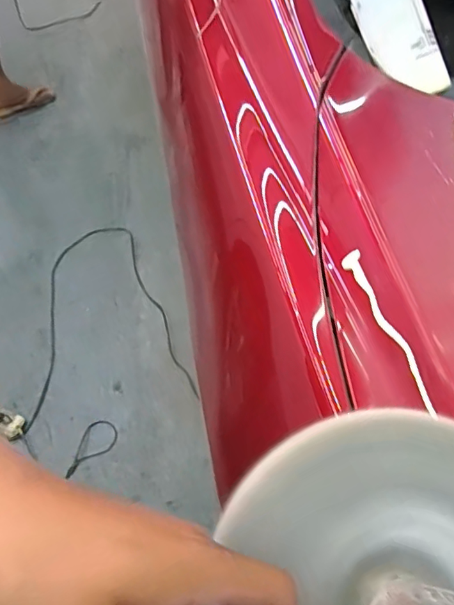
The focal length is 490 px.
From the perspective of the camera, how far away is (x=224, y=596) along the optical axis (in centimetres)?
19.7

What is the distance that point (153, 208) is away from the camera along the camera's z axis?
169.8 cm

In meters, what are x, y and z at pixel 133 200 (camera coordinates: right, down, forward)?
(-0.310, -0.337, 1.737)

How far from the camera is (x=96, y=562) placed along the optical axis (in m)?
0.188

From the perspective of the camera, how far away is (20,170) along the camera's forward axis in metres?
1.776

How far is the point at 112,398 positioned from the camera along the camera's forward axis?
1.438 m

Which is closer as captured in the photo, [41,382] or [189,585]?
[189,585]

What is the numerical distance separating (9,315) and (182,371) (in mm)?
566

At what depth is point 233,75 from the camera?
0.621 m

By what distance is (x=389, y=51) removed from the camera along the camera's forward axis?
1.441 ft

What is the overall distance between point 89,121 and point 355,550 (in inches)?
76.02

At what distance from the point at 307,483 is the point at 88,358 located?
128.4 cm

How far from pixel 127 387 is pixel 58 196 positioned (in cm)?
72.2

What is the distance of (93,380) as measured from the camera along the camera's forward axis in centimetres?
146.2

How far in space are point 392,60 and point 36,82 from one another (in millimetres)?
1764

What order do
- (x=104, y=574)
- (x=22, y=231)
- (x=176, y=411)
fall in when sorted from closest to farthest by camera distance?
(x=104, y=574) < (x=176, y=411) < (x=22, y=231)

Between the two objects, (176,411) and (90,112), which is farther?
(90,112)

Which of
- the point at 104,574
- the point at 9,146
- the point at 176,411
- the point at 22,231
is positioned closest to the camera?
the point at 104,574

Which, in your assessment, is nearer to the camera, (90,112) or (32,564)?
(32,564)

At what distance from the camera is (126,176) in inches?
71.41

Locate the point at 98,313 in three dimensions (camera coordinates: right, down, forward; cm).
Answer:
(-38.7, 4.0, 154.9)

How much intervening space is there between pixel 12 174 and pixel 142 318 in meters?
0.701

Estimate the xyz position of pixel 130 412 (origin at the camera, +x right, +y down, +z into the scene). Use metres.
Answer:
(-0.270, 0.318, 1.407)
